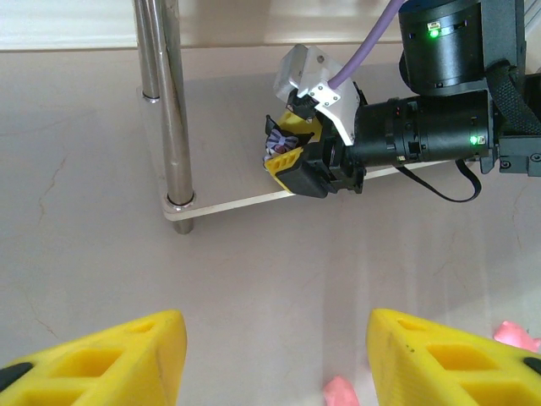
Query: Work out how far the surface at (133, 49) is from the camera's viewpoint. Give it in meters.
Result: Estimated at 0.557 m.
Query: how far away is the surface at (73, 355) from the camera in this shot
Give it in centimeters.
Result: Maybe 6.8 cm.
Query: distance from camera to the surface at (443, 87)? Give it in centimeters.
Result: Estimated at 24.1 cm.
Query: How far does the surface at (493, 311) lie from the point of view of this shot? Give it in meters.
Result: Estimated at 0.409 m.
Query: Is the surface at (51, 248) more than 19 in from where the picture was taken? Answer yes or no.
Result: no
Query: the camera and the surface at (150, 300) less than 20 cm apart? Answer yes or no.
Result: no
